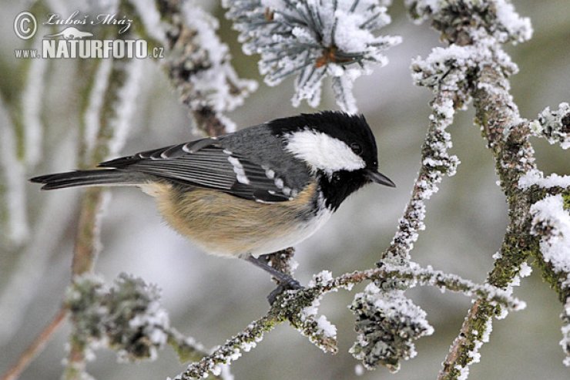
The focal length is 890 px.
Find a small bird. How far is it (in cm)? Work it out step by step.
Location: (249, 182)
Edge pixels: (42, 188), (384, 176)
Apparent span = √((384 − 42)² + (188 − 176)²) = 342 px
Actual span ≈ 10.2 cm
Depth = focal length × actual span / apparent span = 890 × 10.2 / 342 = 26.5 cm
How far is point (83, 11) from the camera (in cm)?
25.1
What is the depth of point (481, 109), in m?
0.214
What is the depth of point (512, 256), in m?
0.174
